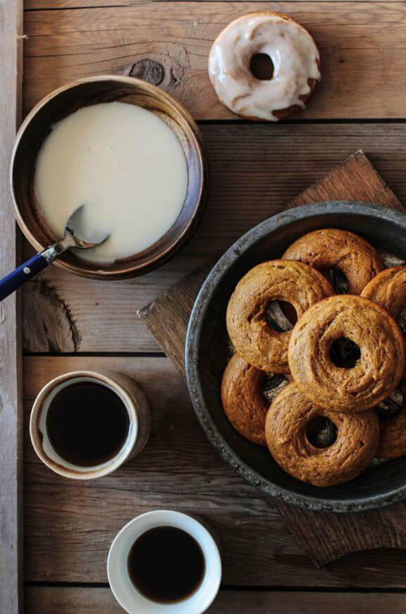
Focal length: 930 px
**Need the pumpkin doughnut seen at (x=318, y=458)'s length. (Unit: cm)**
It's about 7.9 centimeters long.

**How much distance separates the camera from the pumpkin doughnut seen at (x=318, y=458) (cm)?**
Roughly 65.1 centimeters from the viewpoint.

